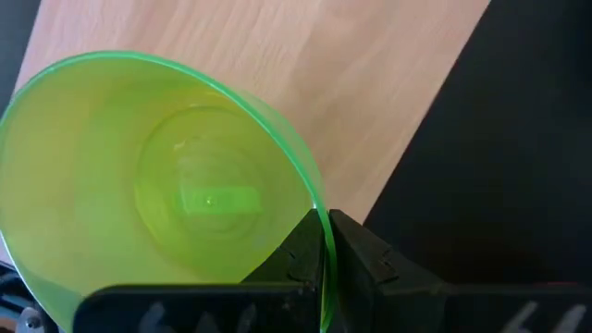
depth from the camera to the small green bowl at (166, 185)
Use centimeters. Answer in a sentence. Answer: The small green bowl at (166, 185) is at a depth of 15.7 centimeters.
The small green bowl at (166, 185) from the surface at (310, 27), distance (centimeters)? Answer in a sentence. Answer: The real-world distance between the small green bowl at (166, 185) and the surface at (310, 27) is approximately 10.9 centimeters.
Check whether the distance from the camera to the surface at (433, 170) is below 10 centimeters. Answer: no
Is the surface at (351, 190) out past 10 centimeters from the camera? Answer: yes
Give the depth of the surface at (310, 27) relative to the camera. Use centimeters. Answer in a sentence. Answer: The surface at (310, 27) has a depth from the camera of 14.7 centimeters.
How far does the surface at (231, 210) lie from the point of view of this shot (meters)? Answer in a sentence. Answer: In this image, the depth of the surface at (231, 210) is roughly 0.159 meters.
